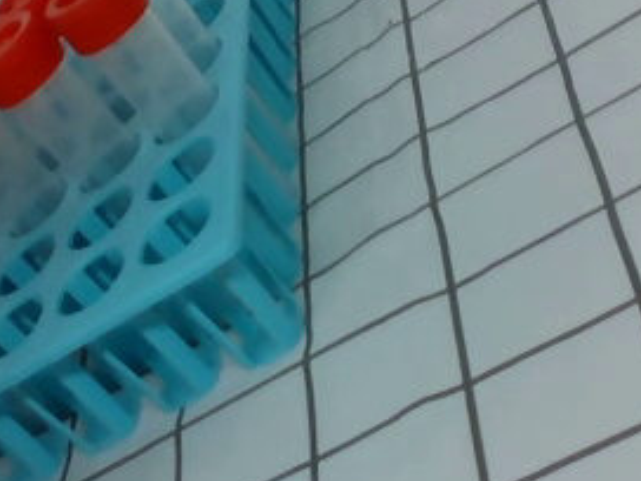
Operator: Checking: how far is the spot at x=415, y=81 from my camera right now in cm?
Robot: 45.7 centimetres.
Operator: does the spot at x=611, y=116 sit further than 23 centimetres away from the lens
Robot: Yes.
Operator: At what distance from the camera does the spot at x=595, y=305 appear in cm?
Robot: 34.5 centimetres.
Operator: Estimate the real-world distance between the spot at x=477, y=437 and the spot at x=595, y=305. I need it in cm.
Robot: 4.2 centimetres.
Operator: Camera-to-spot at x=397, y=279 range in cm?
Robot: 39.3 centimetres.
